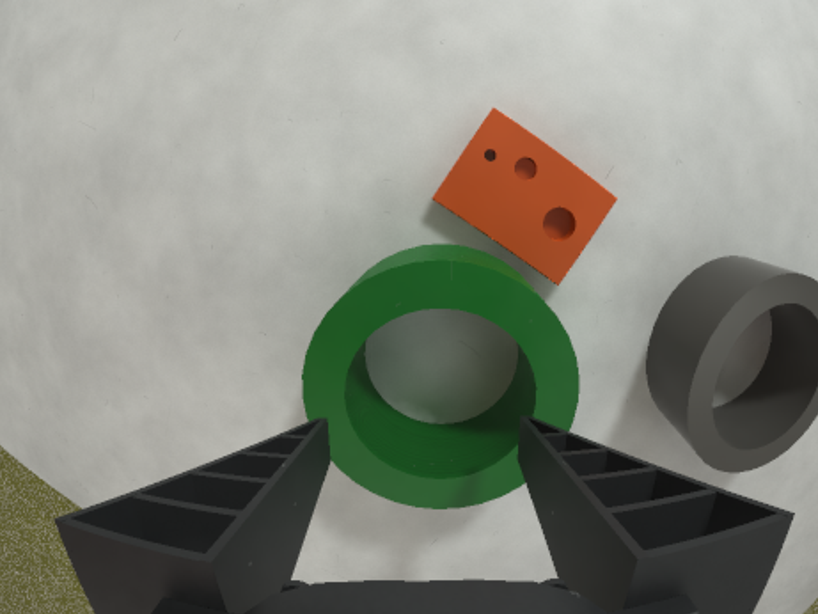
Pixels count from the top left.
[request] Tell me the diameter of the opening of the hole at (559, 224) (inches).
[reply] 0.6 inches.
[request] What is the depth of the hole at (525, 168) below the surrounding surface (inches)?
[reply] 0.2 inches.
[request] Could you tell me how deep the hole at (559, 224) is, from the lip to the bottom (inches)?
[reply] 0.3 inches.
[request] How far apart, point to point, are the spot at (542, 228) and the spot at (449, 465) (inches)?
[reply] 4.5 inches.
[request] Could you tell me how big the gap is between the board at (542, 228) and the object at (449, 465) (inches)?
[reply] 0.2 inches.
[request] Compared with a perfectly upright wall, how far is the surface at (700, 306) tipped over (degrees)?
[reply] 0 degrees.
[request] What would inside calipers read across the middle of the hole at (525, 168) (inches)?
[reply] 0.4 inches.
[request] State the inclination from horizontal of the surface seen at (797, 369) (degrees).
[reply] 90 degrees.
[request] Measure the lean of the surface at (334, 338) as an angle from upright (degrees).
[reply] 90 degrees.
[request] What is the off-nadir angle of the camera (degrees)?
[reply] 16 degrees.
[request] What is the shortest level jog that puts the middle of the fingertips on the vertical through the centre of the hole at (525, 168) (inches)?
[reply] 4.0 inches.
